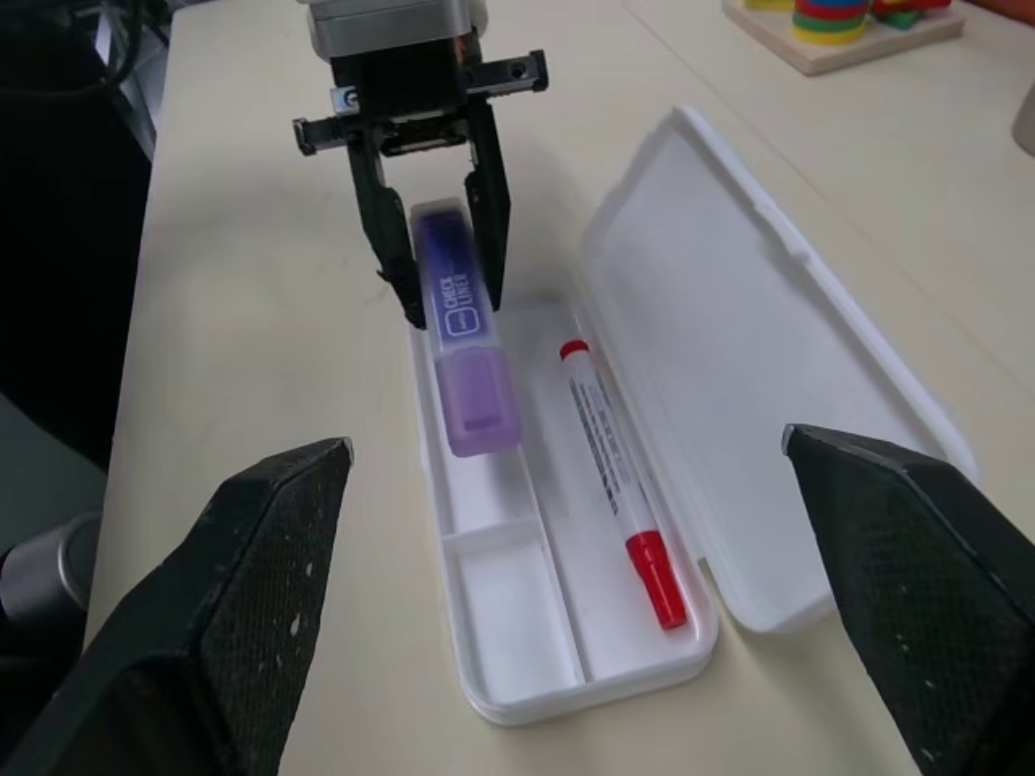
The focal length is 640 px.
Considering only the image's vertical axis, the way the red marker @ x=644, y=542 lies from the lid is down.
Horizontal move in the image needed to bring the lid to the purple marker @ x=479, y=404: left.
The photo shows the purple marker @ x=479, y=404, relative to the red marker @ x=644, y=542, on the left.
The vertical direction in the picture that takes the purple marker @ x=479, y=404 to the red marker @ x=644, y=542 is down.
